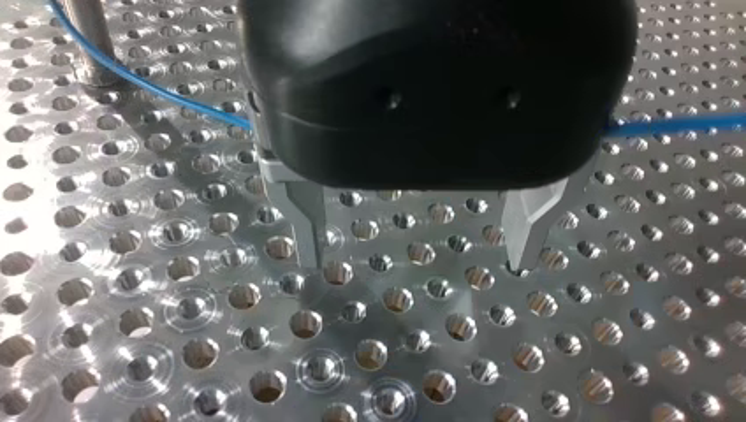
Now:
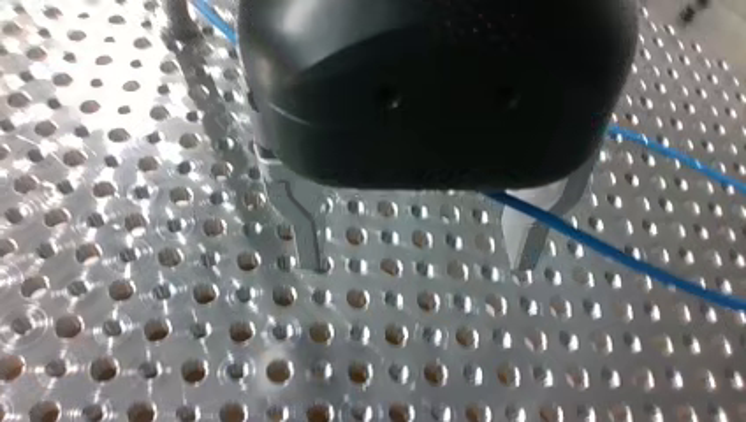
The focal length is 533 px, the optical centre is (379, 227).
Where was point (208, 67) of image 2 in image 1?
[159, 111]
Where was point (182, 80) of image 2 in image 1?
[129, 131]
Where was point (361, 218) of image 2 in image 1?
[418, 234]
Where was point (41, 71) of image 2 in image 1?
out of view
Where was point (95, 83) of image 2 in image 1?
[17, 163]
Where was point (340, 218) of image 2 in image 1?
[394, 241]
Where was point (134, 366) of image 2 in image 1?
out of view
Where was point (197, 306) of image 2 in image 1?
[264, 411]
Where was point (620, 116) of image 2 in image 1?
hidden
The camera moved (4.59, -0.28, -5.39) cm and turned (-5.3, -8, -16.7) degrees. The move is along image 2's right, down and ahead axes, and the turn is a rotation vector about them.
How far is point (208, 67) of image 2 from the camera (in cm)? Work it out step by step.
Match in image 1: (159, 111)
Lens distortion: small
With the camera's turn undone = (159, 111) rotated by (5.3, 8, 16.7) degrees = (284, 17)
Shift in x = 284 - 208 = 76 px
Pixels from centre = 284 - 379 = -95 px
Depth = (focal length · move right - pixels from centre · move ahead) / shift = (533 · 4.59 - (-95) · (-5.39)) / 76 = (2446.47 - 512.05) / 76 = 1934.42 / 76 = 25.5 cm
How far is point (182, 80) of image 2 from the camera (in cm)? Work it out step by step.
Match in image 1: (129, 131)
Lens distortion: small
With the camera's turn undone = (129, 131) rotated by (5.3, 8, 16.7) degrees = (252, 29)
Shift in x = 252 - 182 = 70 px
Pixels from centre = 252 - 379 = -127 px
Depth = (focal length · move right - pixels from centre · move ahead) / shift = (533 · 4.59 - (-127) · (-5.39)) / 70 = (2446.47 - 684.53) / 70 = 1761.94 / 70 = 25.2 cm
